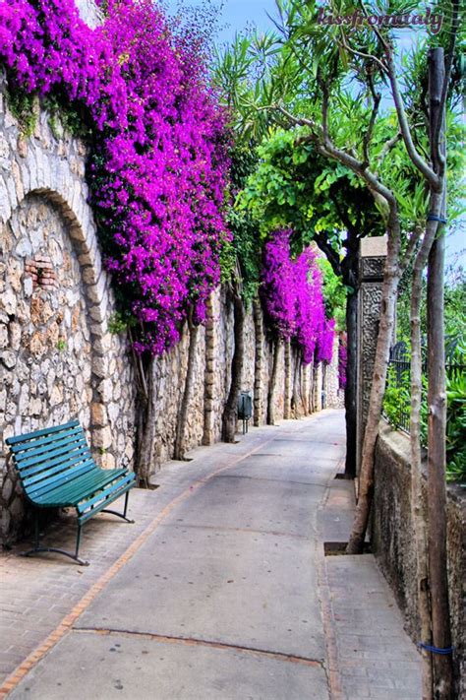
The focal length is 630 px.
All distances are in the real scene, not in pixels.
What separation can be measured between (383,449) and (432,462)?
8.78 ft

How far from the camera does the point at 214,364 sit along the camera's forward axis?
11.8 m

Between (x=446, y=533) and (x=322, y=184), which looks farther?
(x=322, y=184)

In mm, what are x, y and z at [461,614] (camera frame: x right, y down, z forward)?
(939, 1087, 2588)

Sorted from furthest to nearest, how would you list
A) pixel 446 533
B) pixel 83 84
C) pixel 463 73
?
pixel 83 84
pixel 463 73
pixel 446 533

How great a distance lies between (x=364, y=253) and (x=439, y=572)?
4.84 m

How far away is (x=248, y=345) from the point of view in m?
15.4

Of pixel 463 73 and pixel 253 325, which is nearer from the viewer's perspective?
pixel 463 73

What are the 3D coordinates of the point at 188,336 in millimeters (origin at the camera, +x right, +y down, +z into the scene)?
(-749, -231, 10547)

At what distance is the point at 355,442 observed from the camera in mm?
9352

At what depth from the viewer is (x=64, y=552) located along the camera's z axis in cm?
479

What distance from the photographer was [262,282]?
14.6 metres

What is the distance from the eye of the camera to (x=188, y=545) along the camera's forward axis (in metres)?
5.37

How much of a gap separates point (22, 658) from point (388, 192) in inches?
140

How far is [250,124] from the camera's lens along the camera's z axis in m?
5.38

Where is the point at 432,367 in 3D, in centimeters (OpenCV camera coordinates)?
(82, 7, 260)

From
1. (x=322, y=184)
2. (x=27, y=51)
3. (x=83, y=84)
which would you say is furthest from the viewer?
(x=322, y=184)

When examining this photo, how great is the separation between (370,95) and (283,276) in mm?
10378

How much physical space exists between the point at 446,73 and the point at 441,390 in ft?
4.28

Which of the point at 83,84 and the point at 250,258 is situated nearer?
the point at 83,84

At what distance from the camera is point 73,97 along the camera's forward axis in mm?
5777

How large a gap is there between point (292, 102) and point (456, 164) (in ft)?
5.93

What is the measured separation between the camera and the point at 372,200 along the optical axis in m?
8.84
